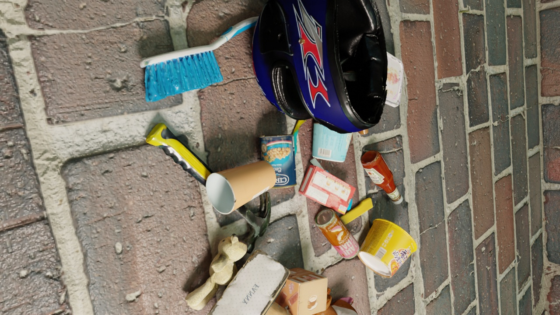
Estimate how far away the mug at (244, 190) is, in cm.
75.8
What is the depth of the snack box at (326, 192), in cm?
99.2
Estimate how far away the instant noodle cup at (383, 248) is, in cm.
110.8
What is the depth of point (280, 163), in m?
0.819
